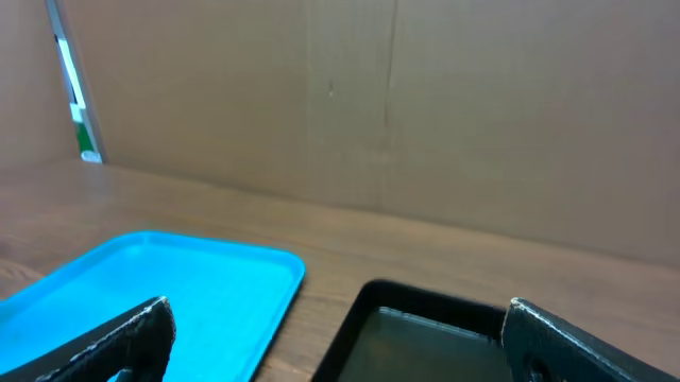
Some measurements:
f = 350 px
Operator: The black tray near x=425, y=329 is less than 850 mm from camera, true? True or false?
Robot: true
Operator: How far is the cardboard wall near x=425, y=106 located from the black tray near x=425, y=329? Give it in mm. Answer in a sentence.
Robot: My estimate is 354 mm.
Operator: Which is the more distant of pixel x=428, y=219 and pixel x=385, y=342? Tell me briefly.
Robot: Farther: pixel x=428, y=219
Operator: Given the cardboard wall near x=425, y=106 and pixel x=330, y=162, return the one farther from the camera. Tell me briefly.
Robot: Probably pixel x=330, y=162.
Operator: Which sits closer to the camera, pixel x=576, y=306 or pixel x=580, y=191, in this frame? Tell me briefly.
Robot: Pixel x=576, y=306, I think.
